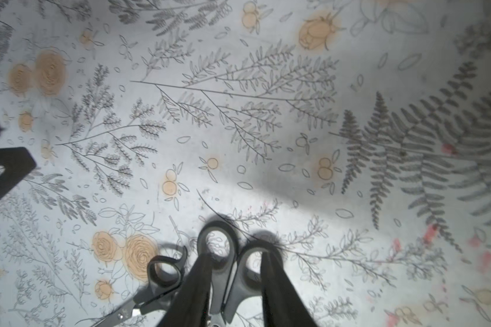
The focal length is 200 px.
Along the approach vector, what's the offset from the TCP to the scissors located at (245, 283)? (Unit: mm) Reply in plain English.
The scissors located at (245, 283): 28 mm.
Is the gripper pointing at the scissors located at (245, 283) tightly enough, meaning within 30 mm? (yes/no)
No
